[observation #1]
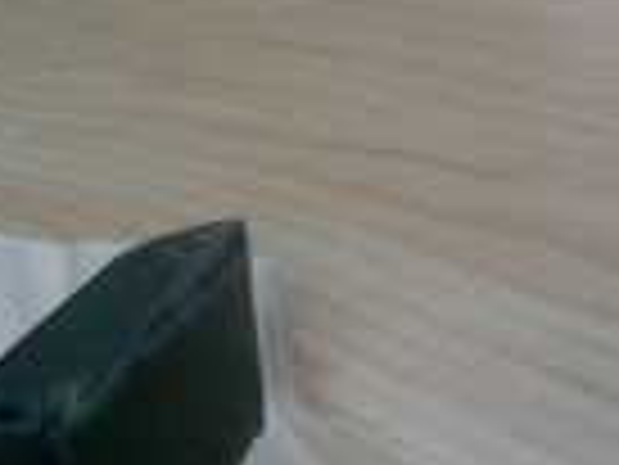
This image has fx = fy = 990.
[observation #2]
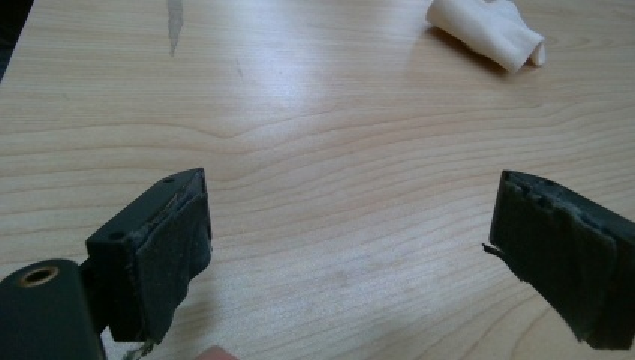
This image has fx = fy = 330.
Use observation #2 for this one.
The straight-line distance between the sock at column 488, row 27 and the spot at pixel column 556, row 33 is 15.3 centimeters.
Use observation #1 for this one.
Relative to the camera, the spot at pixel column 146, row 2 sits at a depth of 34.7 centimeters.
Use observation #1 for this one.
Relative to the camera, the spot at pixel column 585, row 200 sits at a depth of 21.3 centimeters.
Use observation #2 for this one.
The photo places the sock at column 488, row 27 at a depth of 23.6 centimeters.
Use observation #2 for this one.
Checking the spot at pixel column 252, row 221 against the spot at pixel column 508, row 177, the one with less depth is the spot at pixel column 508, row 177.
